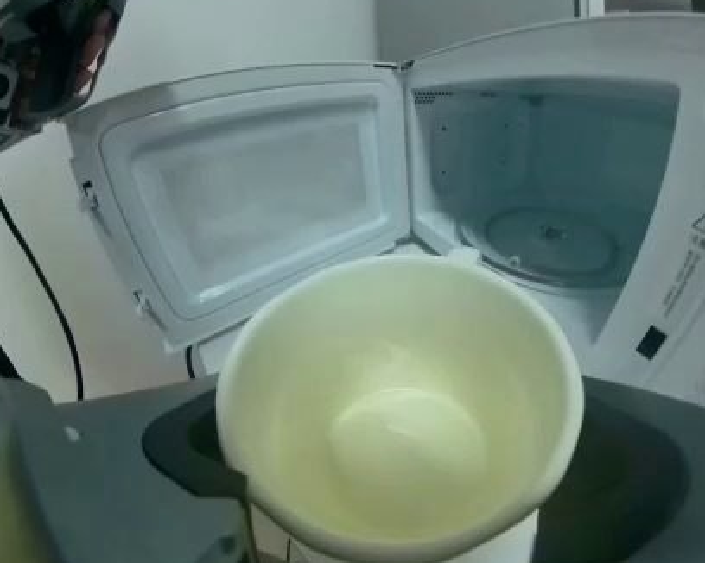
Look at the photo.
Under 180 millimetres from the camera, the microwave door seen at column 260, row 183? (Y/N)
N
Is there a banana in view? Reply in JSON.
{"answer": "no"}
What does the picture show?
A pale cream, empty-looking round container is held by dark gripper jaws in front of a white microwave with its door open.
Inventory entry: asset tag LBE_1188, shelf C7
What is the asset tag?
LBE_1188
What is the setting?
Indoors, in front of an open microwave
